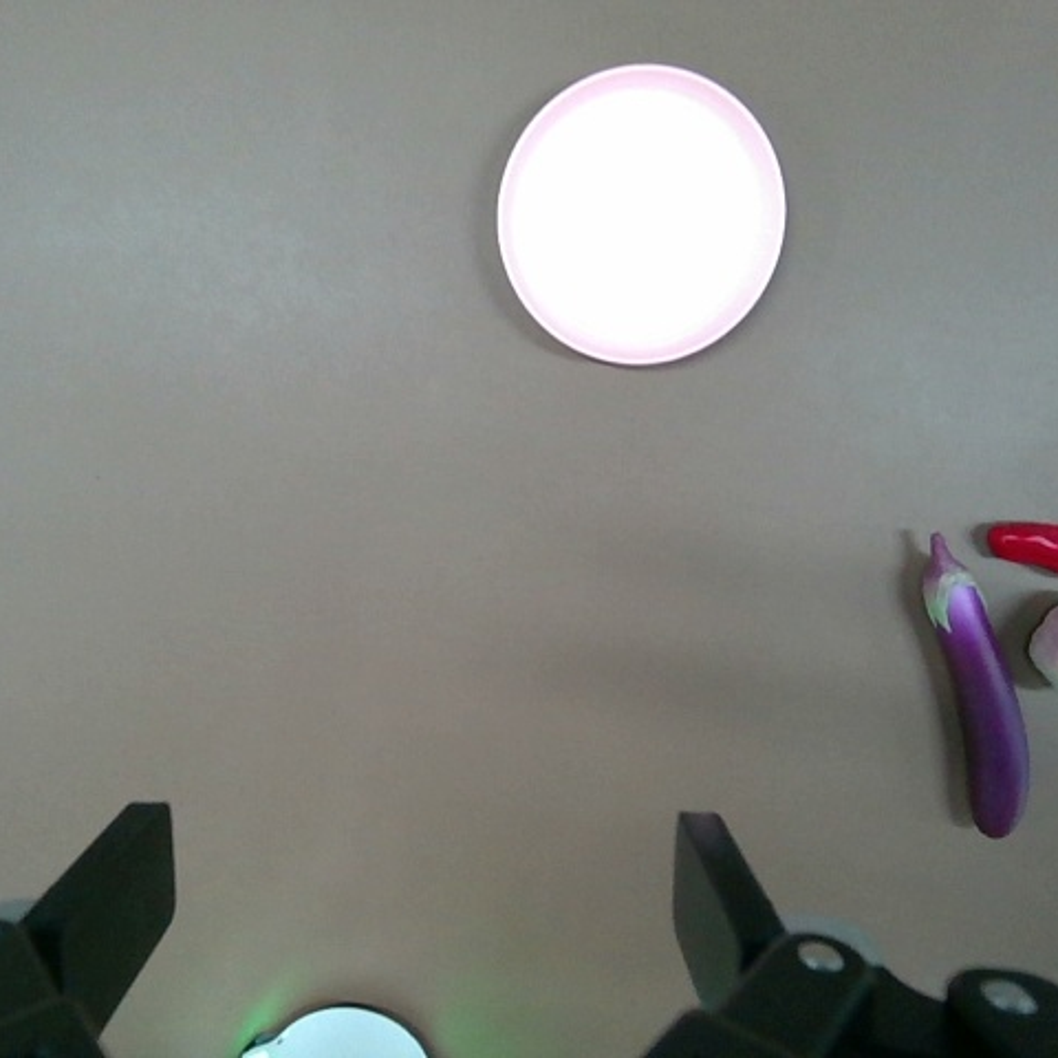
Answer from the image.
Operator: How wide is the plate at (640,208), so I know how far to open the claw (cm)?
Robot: 19.9 centimeters
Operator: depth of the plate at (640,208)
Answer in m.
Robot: 0.612 meters
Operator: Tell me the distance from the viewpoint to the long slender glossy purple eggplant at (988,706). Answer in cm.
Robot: 64.1 centimeters
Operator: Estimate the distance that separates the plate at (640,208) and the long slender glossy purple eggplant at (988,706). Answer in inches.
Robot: 17.9 inches
